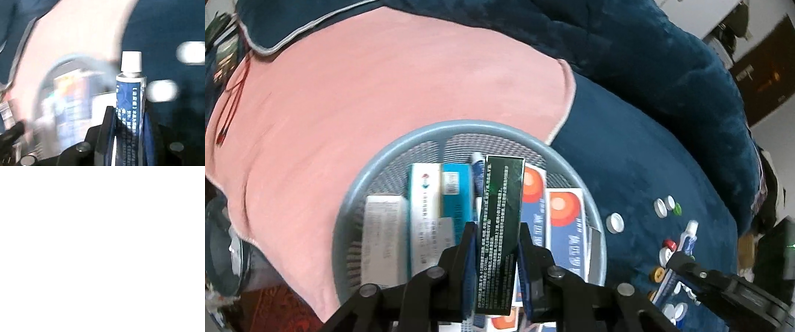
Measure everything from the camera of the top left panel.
Query: What is the distance between the camera and the white cap at (x=132, y=62)?
Result: roughly 106 mm
Query: What is the distance between the camera and the basket at (x=50, y=75)?
Result: roughly 333 mm
Query: What is the distance between the camera and point (x=187, y=14)?
Result: roughly 234 mm
